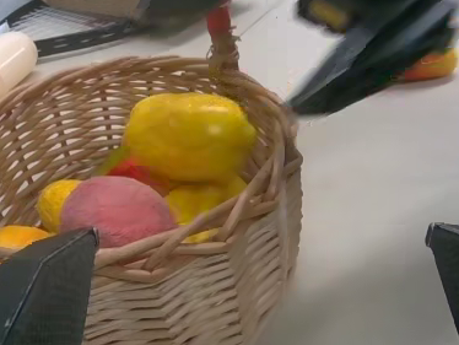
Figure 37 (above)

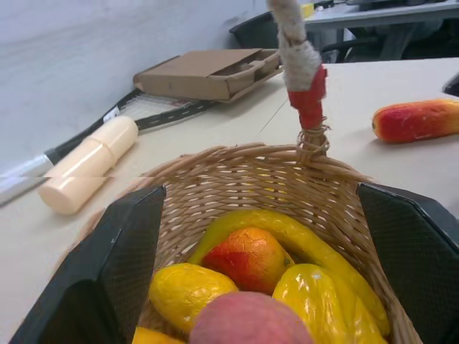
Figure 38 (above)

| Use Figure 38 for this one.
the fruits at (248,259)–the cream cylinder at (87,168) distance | 299 mm |
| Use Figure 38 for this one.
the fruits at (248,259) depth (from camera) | 202 mm |
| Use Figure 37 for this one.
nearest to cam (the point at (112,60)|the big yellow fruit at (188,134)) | The big yellow fruit at (188,134) |
